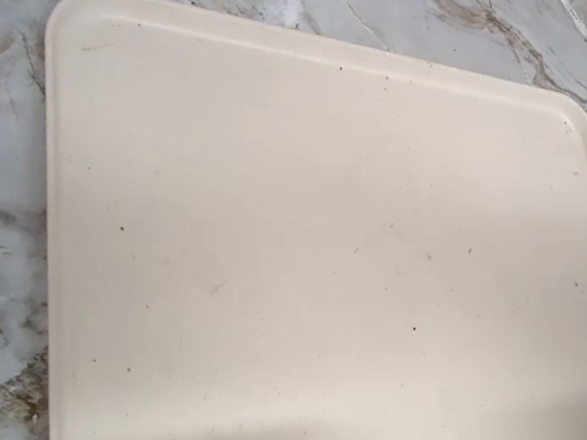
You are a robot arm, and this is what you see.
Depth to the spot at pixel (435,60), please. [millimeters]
Maybe 419 millimeters.
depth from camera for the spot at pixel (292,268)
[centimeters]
31.7 centimeters.
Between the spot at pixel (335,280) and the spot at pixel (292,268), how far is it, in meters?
0.026 meters or so.
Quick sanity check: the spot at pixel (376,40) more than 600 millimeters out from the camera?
no
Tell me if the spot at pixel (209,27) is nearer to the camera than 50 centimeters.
yes
